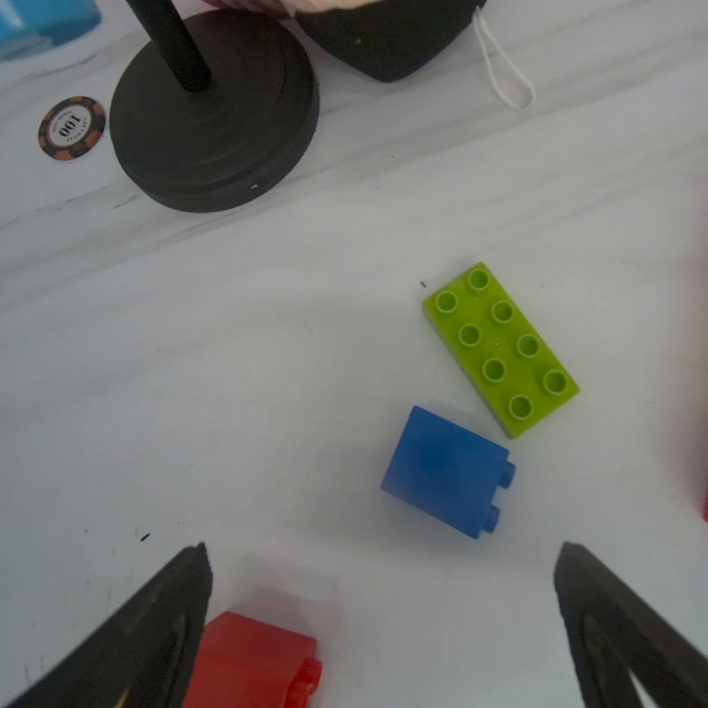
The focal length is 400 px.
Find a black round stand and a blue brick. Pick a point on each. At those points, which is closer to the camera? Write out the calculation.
Black round stand: pixel (210, 143), depth ≈ 19.4 cm
Blue brick: pixel (446, 473), depth ≈ 14.4 cm
Compare the depths: 14.4 < 19.4
Answer: blue brick
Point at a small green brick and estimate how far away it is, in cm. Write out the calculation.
Pixel: (521, 379)
Edge pixels: (451, 282), (546, 415)
Size in the image = √((546 - 451)² + (415 - 282)²) = 163 px
Physical size ≈ 6.2 cm
Depth = focal length · physical size / size in the image = 400 · 6.2 / 163 = 15.2 cm
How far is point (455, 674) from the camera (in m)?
0.14
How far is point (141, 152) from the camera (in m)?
0.20
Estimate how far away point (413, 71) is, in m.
0.20
